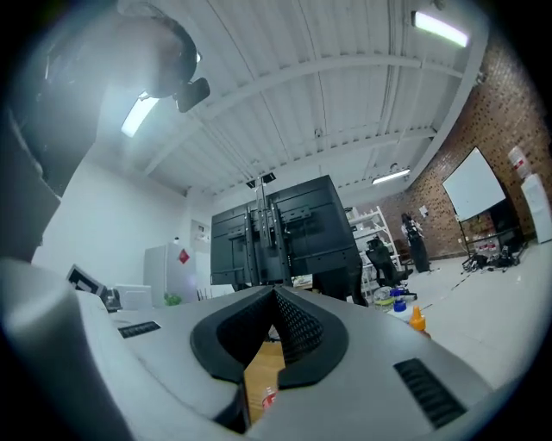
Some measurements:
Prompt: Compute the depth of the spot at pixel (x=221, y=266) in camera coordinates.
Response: 110.4 cm.

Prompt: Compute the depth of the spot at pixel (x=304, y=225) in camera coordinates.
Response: 95.1 cm.

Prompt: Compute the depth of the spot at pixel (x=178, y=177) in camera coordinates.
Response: 228.9 cm.

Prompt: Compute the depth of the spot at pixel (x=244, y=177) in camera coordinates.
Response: 275.8 cm.

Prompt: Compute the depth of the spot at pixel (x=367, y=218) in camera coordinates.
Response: 321.2 cm.

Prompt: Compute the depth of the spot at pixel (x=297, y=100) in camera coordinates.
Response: 144.9 cm.

